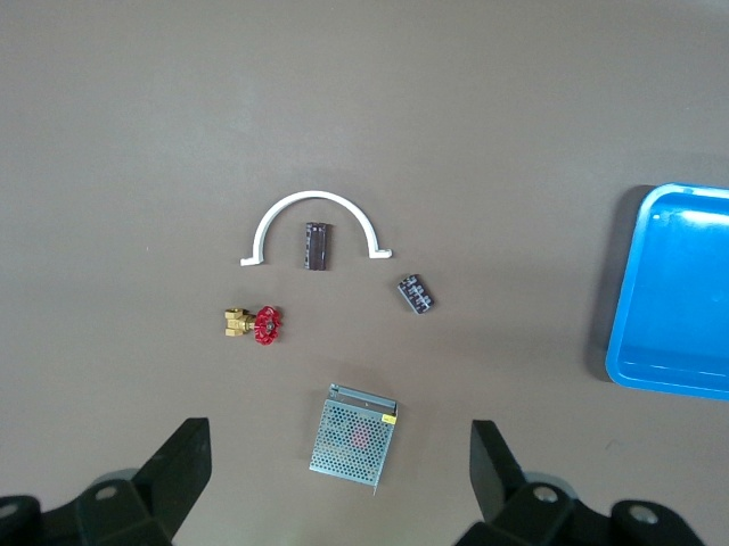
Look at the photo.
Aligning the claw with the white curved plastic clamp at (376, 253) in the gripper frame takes 0.8 inches right and 2.3 inches up.
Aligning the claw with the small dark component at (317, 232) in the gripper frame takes 2.2 inches left and 3.3 inches up.
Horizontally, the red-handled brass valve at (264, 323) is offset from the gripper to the left.
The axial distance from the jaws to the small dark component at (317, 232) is 16.4 inches.
